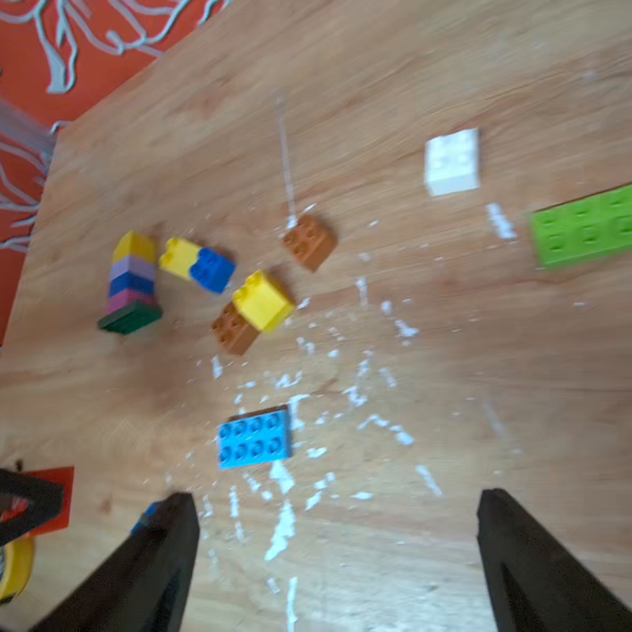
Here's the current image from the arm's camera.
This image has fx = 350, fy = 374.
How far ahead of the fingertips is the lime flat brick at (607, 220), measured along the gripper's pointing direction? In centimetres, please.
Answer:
13.1 cm
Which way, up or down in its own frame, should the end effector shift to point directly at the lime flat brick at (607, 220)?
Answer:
up
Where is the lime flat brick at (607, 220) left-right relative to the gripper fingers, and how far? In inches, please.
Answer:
5.8 in to the right
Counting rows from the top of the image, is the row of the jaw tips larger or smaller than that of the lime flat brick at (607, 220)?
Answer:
larger
